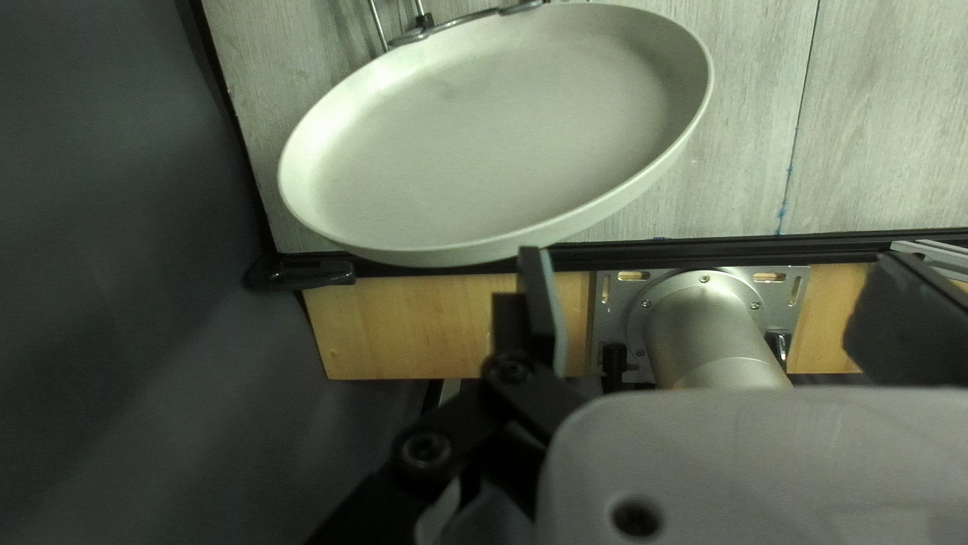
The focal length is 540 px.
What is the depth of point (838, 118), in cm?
42.4
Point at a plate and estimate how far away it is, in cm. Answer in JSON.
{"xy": [494, 141], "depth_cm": 33.2}
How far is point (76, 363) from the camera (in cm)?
33.8
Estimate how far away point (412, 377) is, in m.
0.598
